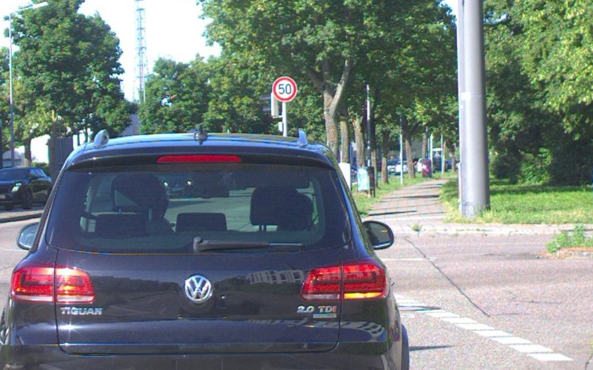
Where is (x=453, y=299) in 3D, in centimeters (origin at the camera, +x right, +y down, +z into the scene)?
(169, 123, 2271)

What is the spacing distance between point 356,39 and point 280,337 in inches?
2016

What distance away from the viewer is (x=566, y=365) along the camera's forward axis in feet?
51.0

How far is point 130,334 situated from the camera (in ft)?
28.0

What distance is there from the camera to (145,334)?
8.56 meters

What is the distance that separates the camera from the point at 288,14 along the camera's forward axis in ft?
192

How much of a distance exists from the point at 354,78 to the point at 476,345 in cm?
4382

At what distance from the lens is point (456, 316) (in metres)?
19.9

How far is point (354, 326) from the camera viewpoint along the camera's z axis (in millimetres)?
8661

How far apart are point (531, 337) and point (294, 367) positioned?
9.55 m

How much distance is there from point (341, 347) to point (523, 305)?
43.6ft

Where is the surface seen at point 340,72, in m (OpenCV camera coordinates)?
(1.28, -3.25, 61.10)

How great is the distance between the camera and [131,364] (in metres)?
8.50

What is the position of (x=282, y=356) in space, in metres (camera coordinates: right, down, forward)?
(-0.06, 0.69, 8.49)

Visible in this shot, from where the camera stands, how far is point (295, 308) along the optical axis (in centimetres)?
854

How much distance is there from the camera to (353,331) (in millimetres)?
8514
